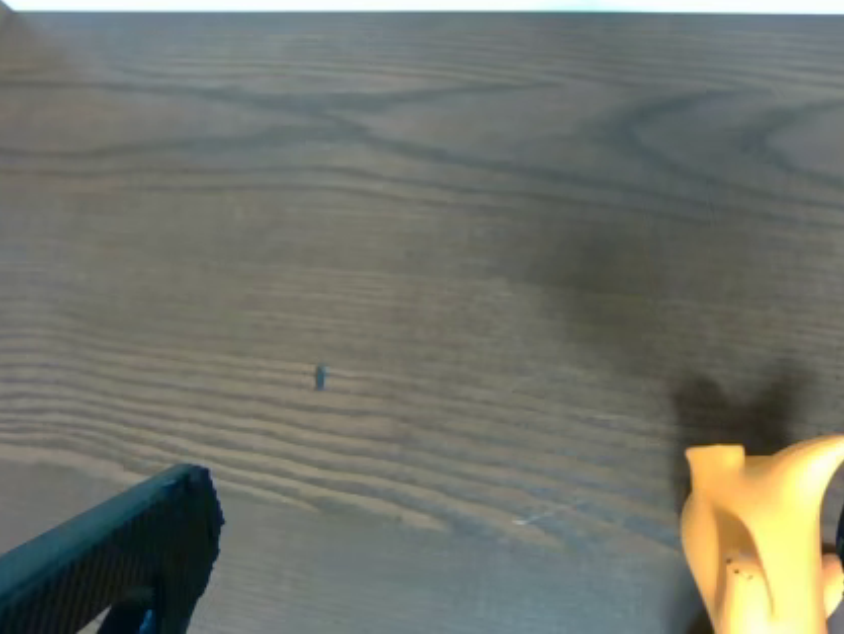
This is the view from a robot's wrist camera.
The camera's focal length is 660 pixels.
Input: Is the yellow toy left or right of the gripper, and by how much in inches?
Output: Right 3.9 inches.
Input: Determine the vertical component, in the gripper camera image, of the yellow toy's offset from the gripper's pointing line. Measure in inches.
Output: Down 5.9 inches.
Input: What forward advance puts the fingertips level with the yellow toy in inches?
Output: 4.1 inches.
